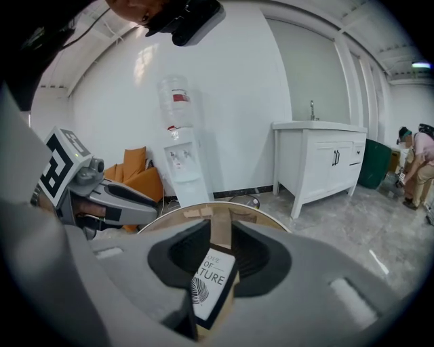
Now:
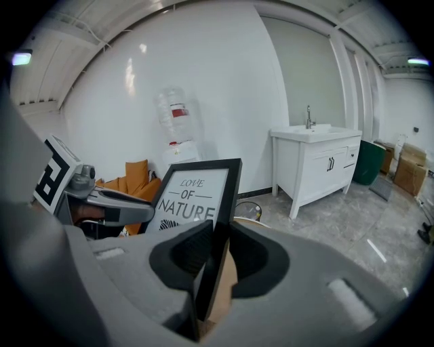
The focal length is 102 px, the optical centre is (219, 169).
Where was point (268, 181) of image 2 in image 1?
[269, 178]
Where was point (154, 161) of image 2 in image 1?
[152, 149]
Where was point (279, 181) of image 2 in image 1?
[280, 179]
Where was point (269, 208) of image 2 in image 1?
[269, 206]
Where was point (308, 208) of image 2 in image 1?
[311, 208]
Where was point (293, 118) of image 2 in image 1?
[297, 114]
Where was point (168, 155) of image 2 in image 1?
[165, 138]
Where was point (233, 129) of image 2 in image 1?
[234, 120]
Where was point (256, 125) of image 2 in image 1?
[258, 118]
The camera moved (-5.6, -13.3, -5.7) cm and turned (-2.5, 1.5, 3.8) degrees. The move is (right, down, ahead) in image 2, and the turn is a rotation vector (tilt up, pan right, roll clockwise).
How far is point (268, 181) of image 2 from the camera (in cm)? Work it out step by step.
In image 1: (269, 178)
Lens distortion: small
Without the rotation = (269, 178) rotated by (2.5, -1.5, -3.8) degrees = (266, 170)
Parallax in y = 170 - 181 = -11 px
Pixels from centre = 170 - 169 = 1 px
Depth = (focal length · move down - pixels from centre · move ahead) / parallax = (102 · (-13.3) - 1 · (-5.7)) / (-11) = (-1356.6 - (-5.7)) / (-11) = -1350.9 / (-11) = 122.8 cm
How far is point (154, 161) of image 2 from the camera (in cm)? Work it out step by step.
In image 1: (152, 149)
Lens distortion: too large to triangulate
Estimated depth ≈ 113.4 cm
